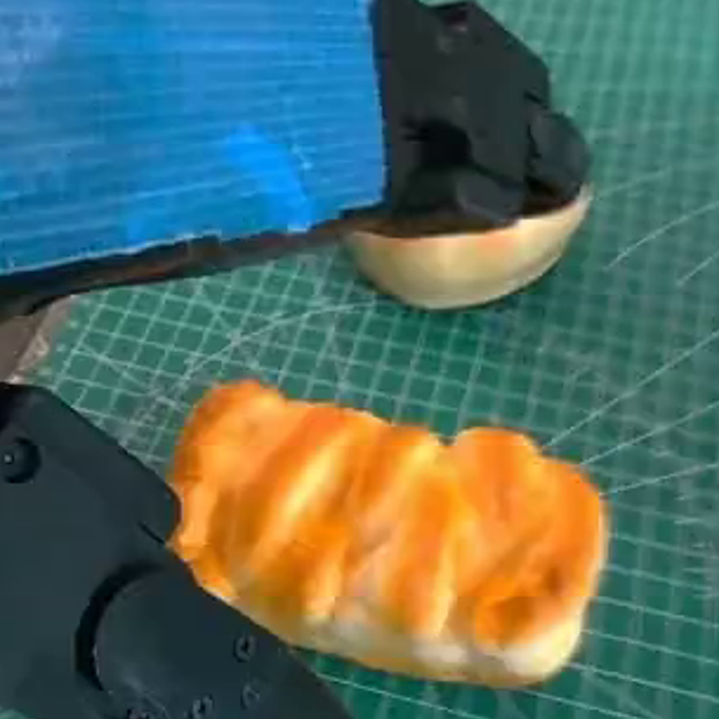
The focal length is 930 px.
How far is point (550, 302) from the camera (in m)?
0.305
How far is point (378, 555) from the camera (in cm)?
21.2
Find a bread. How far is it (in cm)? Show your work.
Position in the image: (387, 548)
Opposite edges: (359, 662), (404, 426)
Size in pixels = √((404 − 359)² + (662 − 426)²) = 240 px
Actual size ≈ 5.7 cm
Distance from the camera = focal length × actual size / size in pixels = 930 × 5.7 / 240 = 22.1 cm
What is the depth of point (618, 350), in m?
0.294
